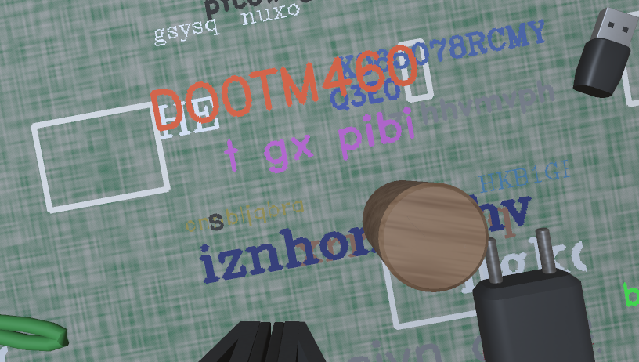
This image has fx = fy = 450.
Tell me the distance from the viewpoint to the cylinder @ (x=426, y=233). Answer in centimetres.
Roughly 12.0 cm.
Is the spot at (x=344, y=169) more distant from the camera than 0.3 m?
No.
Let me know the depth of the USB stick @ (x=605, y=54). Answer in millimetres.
Depth: 156 mm.
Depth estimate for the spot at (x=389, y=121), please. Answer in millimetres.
Roughly 167 mm from the viewpoint.
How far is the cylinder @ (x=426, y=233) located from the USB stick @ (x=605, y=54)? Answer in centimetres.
9.9 cm
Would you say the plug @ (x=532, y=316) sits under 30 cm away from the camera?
Yes.
